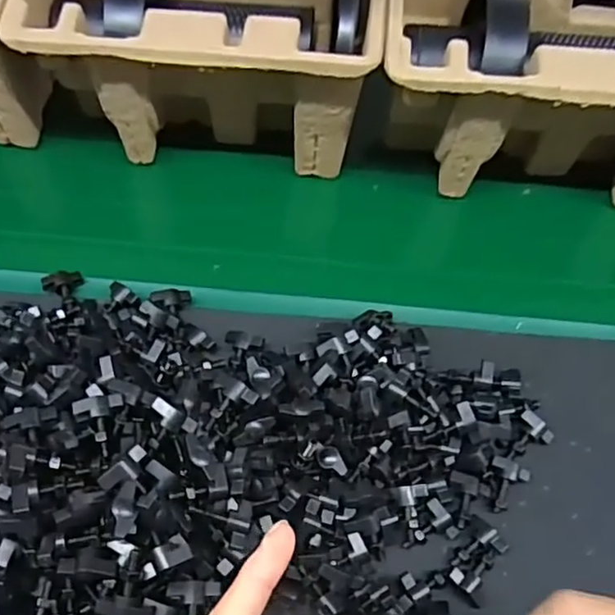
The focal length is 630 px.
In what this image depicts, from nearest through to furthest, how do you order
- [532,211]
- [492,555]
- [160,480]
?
[160,480] < [492,555] < [532,211]

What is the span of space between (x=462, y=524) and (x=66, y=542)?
8.56 inches

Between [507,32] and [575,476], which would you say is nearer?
[575,476]

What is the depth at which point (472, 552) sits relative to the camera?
1.121 ft

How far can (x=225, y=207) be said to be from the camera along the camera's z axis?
0.524 meters

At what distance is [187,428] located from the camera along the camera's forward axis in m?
0.317

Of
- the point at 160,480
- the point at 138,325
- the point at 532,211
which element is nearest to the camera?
the point at 160,480

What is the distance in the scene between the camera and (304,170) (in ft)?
1.589

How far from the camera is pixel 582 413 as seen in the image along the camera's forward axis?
397mm

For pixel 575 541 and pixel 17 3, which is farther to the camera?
pixel 17 3

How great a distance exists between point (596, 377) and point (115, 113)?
14.14 inches

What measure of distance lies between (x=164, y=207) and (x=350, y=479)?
0.285 metres

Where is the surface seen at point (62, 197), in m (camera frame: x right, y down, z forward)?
(-0.197, -0.084, 0.510)

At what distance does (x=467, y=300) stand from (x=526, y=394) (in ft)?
0.522

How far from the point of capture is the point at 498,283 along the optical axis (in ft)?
1.761

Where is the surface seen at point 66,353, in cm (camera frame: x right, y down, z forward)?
(-13.8, 2.8, 34.8)

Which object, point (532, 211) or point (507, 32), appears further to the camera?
point (532, 211)

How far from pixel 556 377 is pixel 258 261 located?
25.6 centimetres

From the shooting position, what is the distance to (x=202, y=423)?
12.90 inches

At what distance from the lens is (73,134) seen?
497mm

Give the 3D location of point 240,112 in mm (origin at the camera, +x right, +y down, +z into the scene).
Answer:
(-50, -132, 476)

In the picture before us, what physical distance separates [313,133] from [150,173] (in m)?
0.138

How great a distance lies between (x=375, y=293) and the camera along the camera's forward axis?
552 mm
